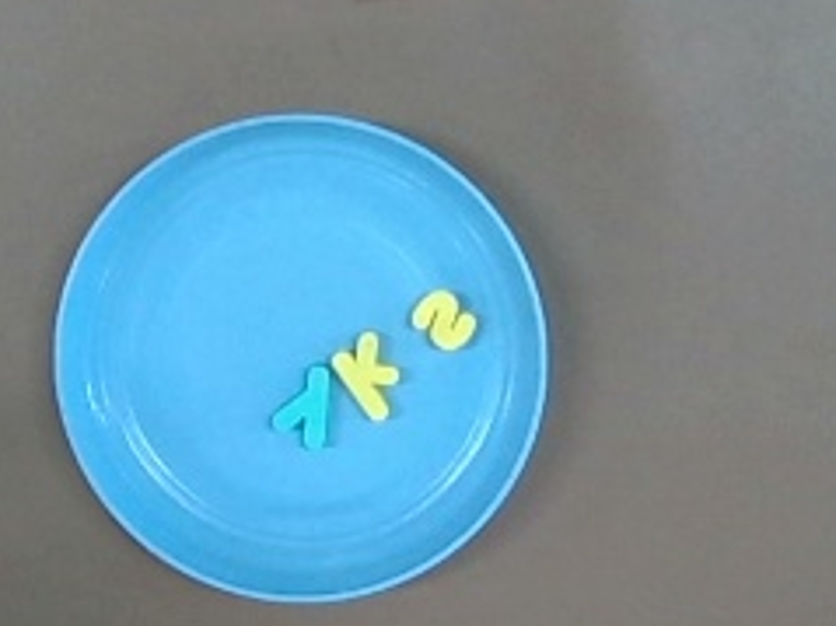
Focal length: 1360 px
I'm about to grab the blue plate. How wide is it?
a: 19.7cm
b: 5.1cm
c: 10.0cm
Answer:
a
